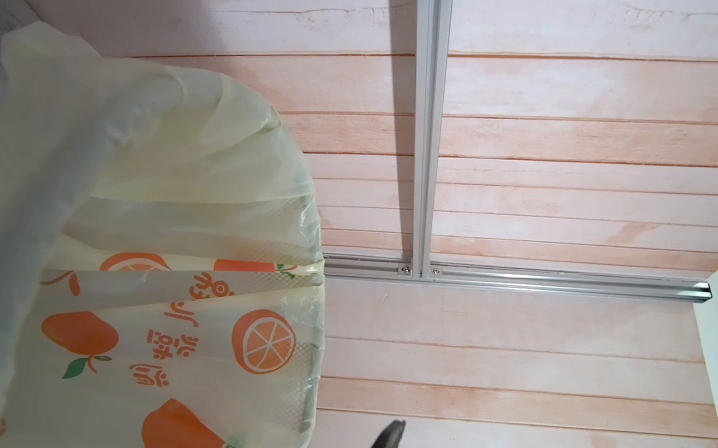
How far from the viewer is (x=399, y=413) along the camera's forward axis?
0.63m

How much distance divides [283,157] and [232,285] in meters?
0.12

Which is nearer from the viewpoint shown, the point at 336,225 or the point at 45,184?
the point at 45,184

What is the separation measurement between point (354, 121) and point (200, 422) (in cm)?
35.6

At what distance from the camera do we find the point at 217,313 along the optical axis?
0.30 m

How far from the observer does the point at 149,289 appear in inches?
11.63

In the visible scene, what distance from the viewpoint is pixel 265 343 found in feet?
1.02

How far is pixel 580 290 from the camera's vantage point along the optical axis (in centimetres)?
68.1

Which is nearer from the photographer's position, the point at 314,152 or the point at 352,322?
the point at 314,152

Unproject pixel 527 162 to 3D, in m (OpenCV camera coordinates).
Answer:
(0.236, -0.079, 0.500)

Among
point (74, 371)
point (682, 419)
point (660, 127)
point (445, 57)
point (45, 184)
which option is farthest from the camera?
point (682, 419)

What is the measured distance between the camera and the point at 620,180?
1.622 feet

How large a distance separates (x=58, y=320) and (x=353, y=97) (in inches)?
13.52

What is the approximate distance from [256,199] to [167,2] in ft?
0.85

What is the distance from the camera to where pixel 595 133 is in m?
0.45

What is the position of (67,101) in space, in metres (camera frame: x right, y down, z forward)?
(-0.081, -0.031, 0.121)

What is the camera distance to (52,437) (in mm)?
269
